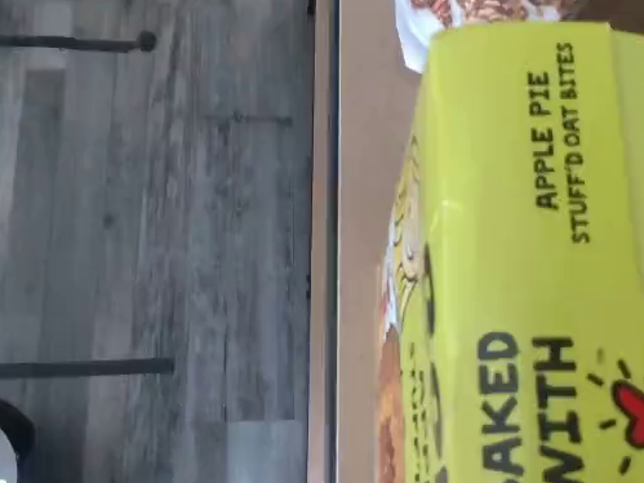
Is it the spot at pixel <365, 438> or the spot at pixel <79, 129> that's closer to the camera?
the spot at pixel <365, 438>
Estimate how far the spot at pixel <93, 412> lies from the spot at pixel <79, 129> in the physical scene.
38.9 centimetres
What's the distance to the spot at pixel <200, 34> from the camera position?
115.7 centimetres
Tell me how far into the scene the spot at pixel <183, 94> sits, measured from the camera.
112.4 centimetres
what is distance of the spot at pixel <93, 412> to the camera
97.6 centimetres
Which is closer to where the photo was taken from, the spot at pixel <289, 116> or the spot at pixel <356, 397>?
the spot at pixel <356, 397>
